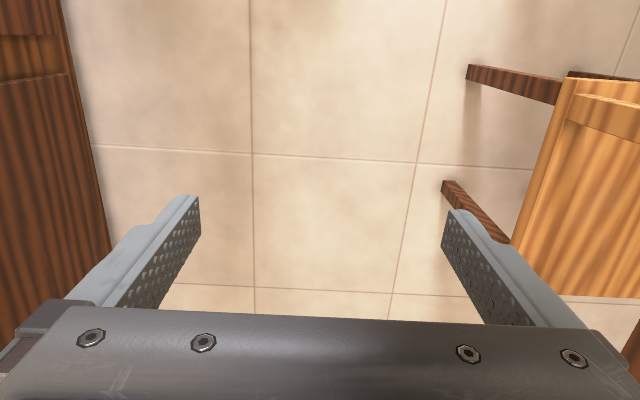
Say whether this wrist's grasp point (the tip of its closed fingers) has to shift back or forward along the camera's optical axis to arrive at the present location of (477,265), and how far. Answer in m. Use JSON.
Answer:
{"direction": "back", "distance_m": 0.033}

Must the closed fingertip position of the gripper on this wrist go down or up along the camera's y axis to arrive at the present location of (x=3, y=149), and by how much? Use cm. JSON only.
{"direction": "up", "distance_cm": 11.4}

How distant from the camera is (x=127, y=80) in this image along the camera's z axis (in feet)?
3.25

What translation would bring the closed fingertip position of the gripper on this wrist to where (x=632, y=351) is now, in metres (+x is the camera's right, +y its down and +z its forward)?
(0.369, 0.170, 0.261)

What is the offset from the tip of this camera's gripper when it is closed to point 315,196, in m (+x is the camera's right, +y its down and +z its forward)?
(-0.016, -0.021, 0.978)

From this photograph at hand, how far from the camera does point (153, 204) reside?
45.28 inches

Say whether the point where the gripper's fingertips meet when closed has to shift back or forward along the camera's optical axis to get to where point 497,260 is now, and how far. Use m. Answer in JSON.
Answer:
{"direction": "back", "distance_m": 0.040}

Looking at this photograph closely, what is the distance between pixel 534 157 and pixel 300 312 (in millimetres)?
944

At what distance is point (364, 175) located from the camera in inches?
43.78

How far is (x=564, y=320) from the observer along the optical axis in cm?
9.7

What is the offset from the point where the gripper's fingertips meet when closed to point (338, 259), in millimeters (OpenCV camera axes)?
(63, 196, 1078)

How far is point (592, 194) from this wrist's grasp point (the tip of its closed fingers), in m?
0.65

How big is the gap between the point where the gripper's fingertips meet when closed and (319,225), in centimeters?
102.4

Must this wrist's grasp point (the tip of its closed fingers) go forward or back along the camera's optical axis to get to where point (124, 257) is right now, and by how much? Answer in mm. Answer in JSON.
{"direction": "back", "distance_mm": 52}

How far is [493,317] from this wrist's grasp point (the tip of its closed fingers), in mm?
78

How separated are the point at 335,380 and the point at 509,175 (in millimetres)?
1210

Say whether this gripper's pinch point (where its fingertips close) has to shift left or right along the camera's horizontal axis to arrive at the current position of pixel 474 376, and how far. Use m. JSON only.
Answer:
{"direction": "right", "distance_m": 0.026}

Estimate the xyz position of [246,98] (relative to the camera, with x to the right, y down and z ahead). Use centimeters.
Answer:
(-20.8, -28.7, 101.3)

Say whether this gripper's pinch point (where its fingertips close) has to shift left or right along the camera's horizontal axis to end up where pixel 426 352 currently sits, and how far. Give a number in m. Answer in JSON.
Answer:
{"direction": "right", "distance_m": 0.019}

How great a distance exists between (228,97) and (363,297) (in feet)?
2.71
